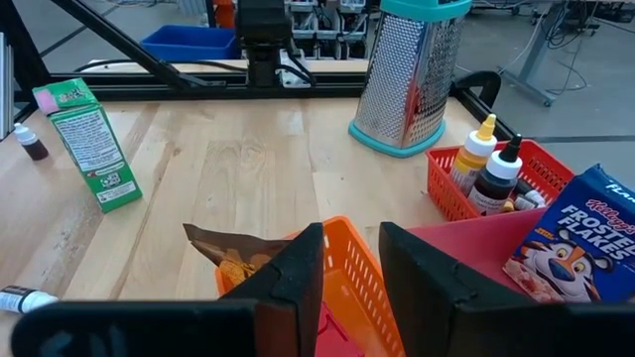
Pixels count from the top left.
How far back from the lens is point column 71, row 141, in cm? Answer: 29.0 cm
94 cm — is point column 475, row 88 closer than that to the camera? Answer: Yes
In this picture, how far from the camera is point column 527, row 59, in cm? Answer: 262.2 cm
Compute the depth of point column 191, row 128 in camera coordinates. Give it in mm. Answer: 486 mm
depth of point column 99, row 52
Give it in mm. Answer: 2785 mm
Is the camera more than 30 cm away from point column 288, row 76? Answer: Yes
